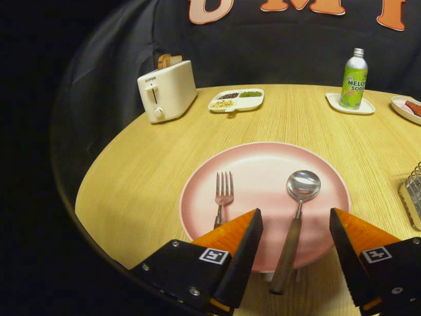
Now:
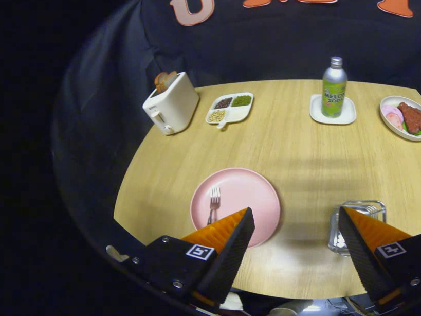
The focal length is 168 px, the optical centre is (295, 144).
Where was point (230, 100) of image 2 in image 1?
[236, 94]
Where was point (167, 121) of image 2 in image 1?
[161, 101]
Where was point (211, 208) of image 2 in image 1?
[219, 203]
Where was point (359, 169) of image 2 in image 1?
[399, 147]
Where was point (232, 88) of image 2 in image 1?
[235, 87]
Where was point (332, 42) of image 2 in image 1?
[336, 51]
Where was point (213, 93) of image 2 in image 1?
[214, 91]
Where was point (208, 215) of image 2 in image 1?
[216, 212]
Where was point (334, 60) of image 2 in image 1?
[357, 49]
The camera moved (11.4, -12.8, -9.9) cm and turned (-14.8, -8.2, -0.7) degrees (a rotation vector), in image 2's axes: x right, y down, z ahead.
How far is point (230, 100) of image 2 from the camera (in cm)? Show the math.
In image 1: (236, 94)
Lens distortion: too large to triangulate
Estimated depth: about 54.6 cm
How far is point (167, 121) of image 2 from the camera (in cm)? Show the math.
In image 1: (161, 101)
Lens distortion: too large to triangulate
Estimated depth: about 41.9 cm
